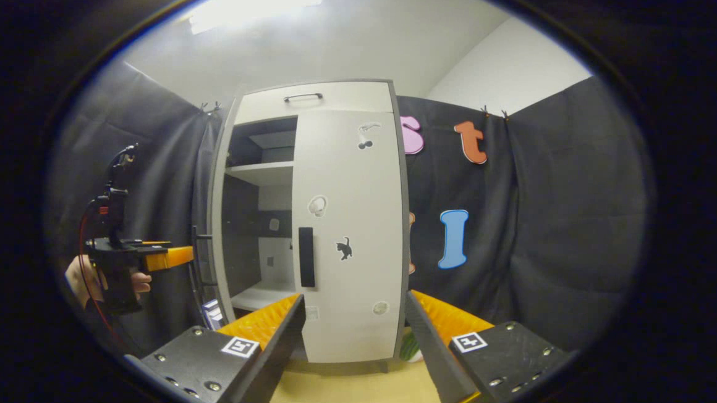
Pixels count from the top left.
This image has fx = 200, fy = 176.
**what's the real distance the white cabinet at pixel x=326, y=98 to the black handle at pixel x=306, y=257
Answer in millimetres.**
503

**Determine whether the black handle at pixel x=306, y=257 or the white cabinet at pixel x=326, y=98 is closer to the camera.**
black handle

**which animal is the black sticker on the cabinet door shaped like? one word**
Cat

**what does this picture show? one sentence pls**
A wide-angle gripper view of a white cabinet with open shelves on the left side, set against black curtains.

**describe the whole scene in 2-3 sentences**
A white cabinet with a partly open front and stickers on its door stands in front of dark curtains, with colorful letter cutouts hanging to the right. Two gripper fingers with orange pads reach in from the bottom. On the left, a hand holds another black and orange device.

